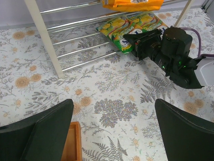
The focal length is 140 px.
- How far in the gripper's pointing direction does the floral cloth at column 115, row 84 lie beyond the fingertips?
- 21.6 cm
